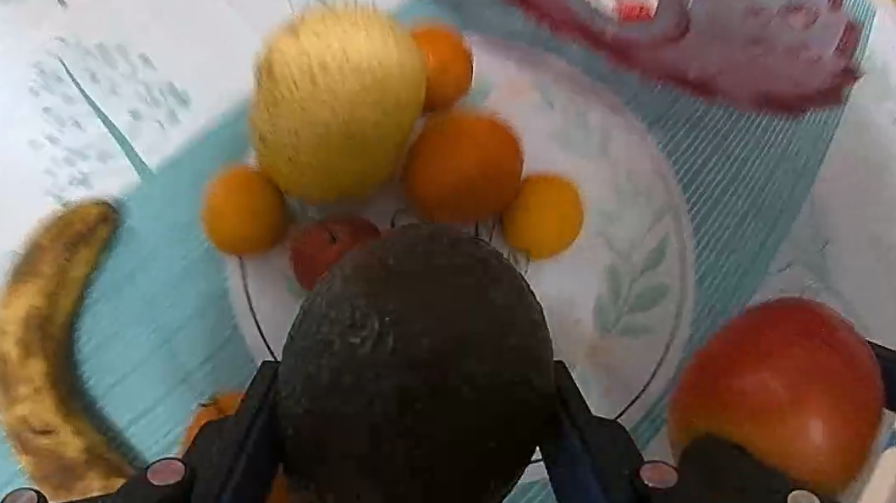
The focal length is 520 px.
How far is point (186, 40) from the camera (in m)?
0.25
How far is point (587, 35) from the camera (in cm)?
16.8
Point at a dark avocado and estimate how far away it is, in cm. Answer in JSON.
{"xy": [415, 384], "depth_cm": 8.9}
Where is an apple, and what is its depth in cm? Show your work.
Pixel: (321, 243)
Opposite edges: (292, 268), (360, 215)
Span in the image = √((360 - 292)² + (268 - 215)²) = 86 px
Real span ≈ 3.1 cm
Depth = focal length · real span / span in the image = 520 · 3.1 / 86 = 18.7 cm
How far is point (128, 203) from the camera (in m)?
0.21
